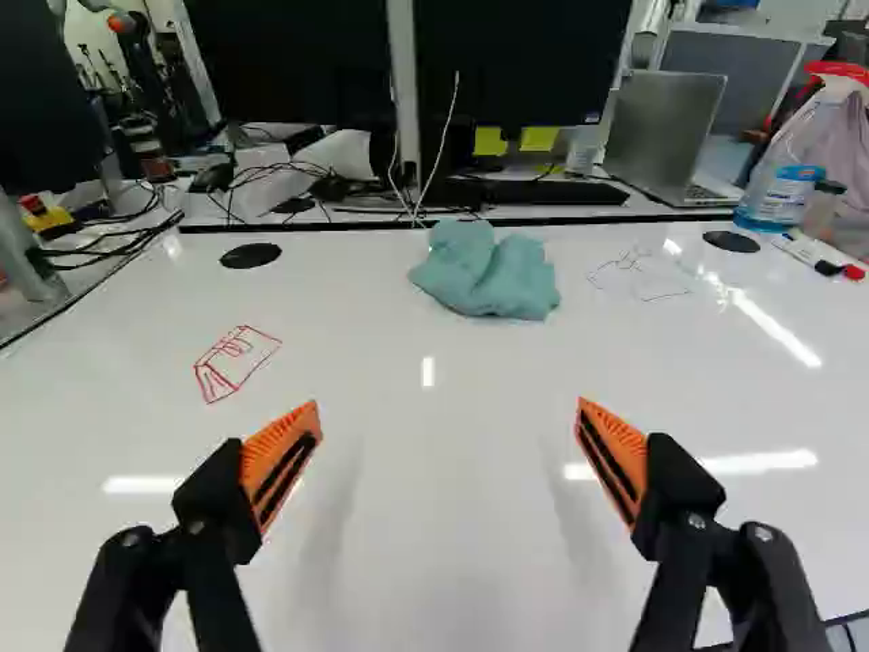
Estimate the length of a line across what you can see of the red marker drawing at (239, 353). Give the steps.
Real size ≈ 8.2 cm
Edges: (201, 391), (261, 332)
Size in pixels = sqrt((261 - 201)^2 + (391 - 332)^2) = 84 px
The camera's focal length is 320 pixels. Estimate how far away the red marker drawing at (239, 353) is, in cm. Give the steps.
Depth = focal length * real size / size in pixels = 320 * 8.2 / 84 = 31.2 cm
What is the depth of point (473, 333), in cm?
36.6
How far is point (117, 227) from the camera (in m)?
0.710
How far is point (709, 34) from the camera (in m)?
1.568
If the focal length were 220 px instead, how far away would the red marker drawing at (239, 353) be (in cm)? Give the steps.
Depth = focal length * real size / size in pixels = 220 * 8.2 / 84 = 21.5 cm
